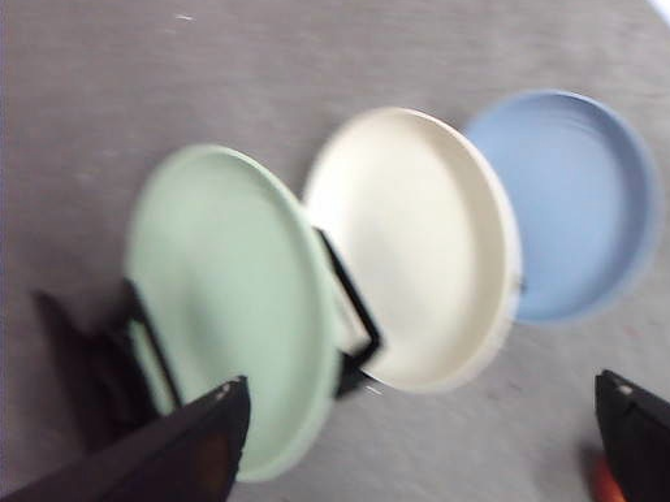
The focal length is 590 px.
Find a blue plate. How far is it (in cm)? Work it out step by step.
Position in the image: (575, 169)
Opposite edges: (543, 91), (603, 305)
Apparent size = √((603 - 543)² + (305 - 91)²) = 222 px
Real size ≈ 18.9 cm
Depth = focal length × real size / apparent size = 590 × 18.9 / 222 = 50.2 cm
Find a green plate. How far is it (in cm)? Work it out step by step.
Position in the image: (228, 265)
Opposite edges: (176, 153), (308, 446)
Apparent size = √((308 - 176)² + (446 - 153)²) = 321 px
Real size ≈ 20.5 cm
Depth = focal length × real size / apparent size = 590 × 20.5 / 321 = 37.7 cm
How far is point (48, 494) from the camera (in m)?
0.08
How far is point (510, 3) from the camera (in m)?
0.84
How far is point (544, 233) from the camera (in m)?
0.53
